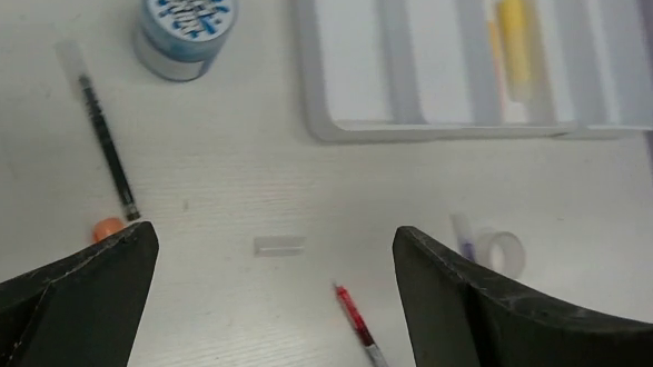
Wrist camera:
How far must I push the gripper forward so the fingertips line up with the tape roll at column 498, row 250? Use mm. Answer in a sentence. Depth-wise, along the approach, the tape roll at column 498, row 250 lies in front of the fingers by 149 millimeters.
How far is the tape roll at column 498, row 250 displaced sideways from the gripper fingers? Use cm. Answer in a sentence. For the fingers to line up with the tape roll at column 498, row 250, the hand should shift 21.9 centimeters right.
